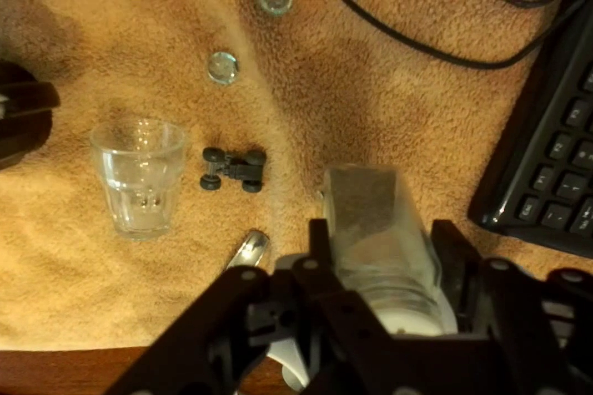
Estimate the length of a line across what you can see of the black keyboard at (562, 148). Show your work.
Actual size ≈ 12.5 cm
Opposite edges: (562, 29), (562, 250)
Size in pixels = 250 - 29 = 221 px
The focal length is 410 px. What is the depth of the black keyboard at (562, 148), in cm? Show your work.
Distance from the camera = focal length × actual size / size in pixels = 410 × 12.5 / 221 = 23.2 cm
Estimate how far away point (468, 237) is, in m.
0.264
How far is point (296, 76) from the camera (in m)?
0.239
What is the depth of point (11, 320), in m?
0.309
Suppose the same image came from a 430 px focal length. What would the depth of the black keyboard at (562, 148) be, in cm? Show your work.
Distance from the camera = focal length × actual size / size in pixels = 430 × 12.5 / 221 = 24.3 cm
